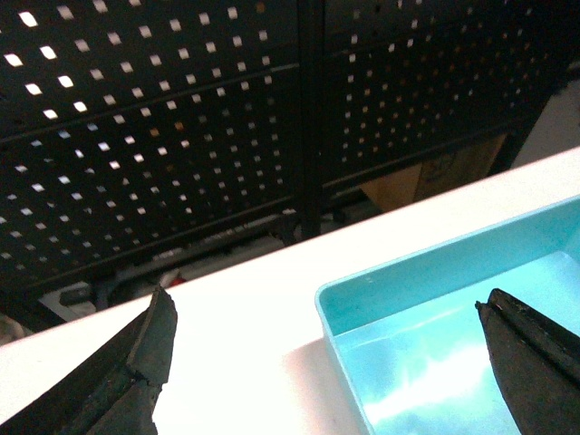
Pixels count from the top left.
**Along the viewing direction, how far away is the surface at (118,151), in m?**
Somewhere near 0.541 m.

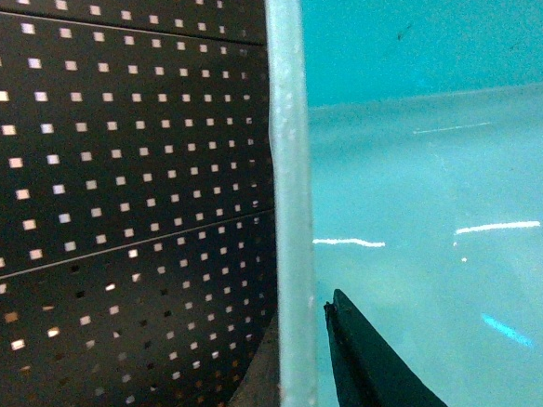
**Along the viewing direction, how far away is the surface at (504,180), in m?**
Somewhere near 0.160 m.

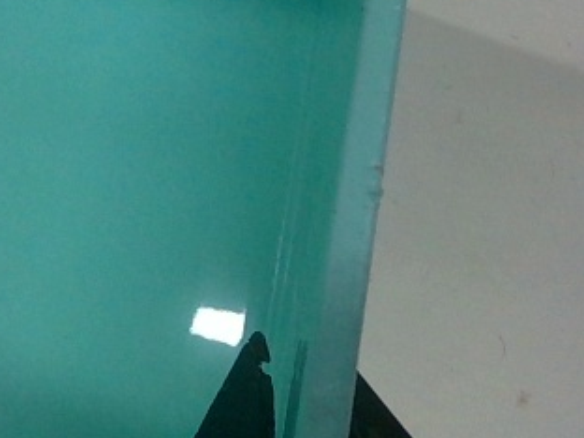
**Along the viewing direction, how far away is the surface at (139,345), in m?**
Somewhere near 0.162 m.

